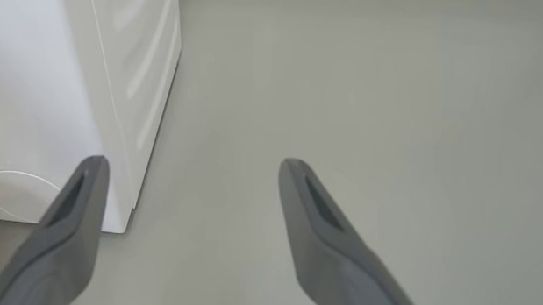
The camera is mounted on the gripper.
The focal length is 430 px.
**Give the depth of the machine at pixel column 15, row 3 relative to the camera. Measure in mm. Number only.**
271

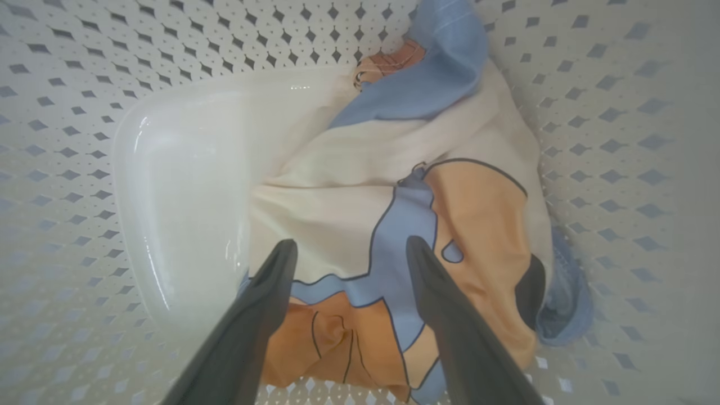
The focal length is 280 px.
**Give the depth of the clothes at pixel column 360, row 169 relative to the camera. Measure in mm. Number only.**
137

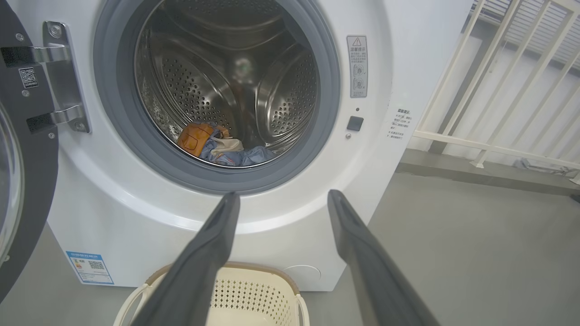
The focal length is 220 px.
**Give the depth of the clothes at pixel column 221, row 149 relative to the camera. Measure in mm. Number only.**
513

